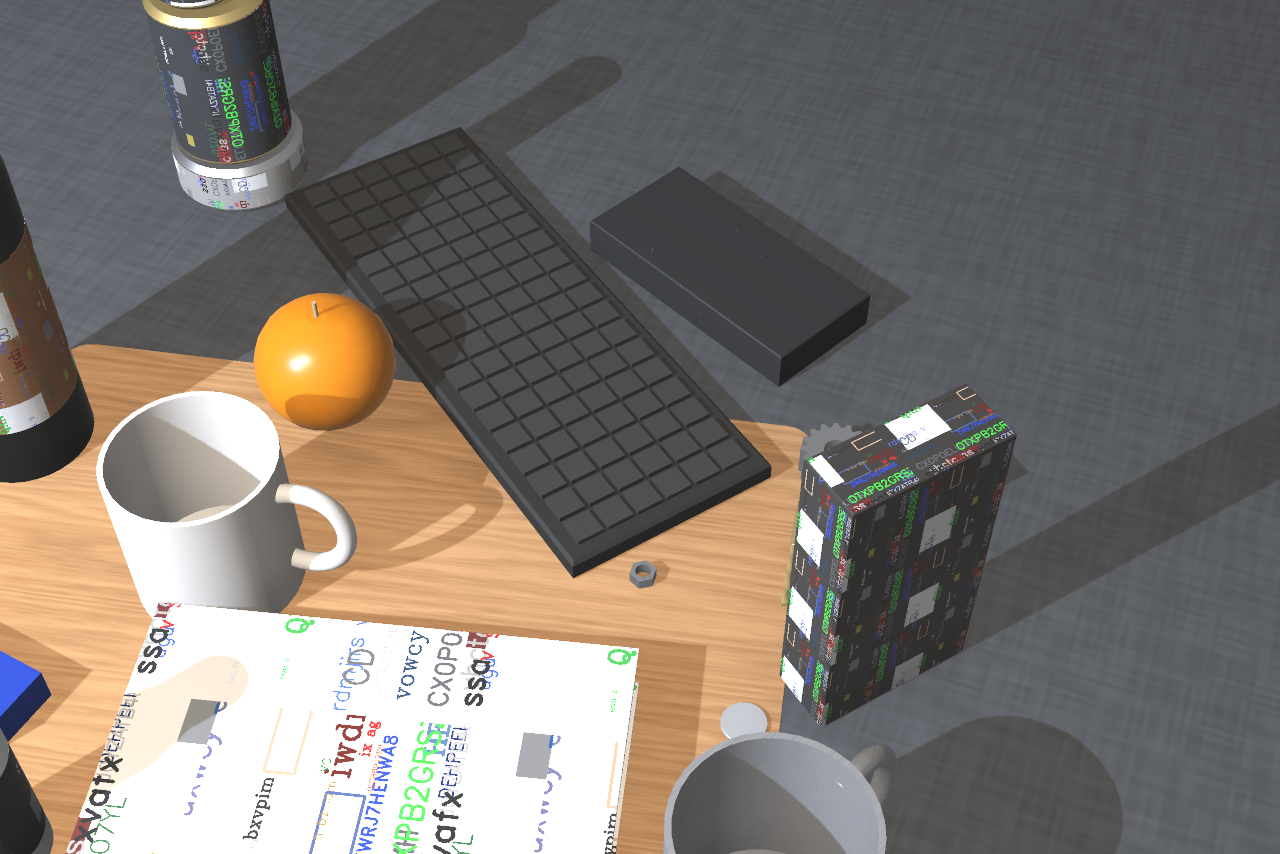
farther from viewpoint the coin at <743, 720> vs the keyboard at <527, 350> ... keyboard
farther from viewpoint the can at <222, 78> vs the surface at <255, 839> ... can at <222, 78>
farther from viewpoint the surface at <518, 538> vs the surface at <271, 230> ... surface at <271, 230>
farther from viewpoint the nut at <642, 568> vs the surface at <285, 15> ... surface at <285, 15>
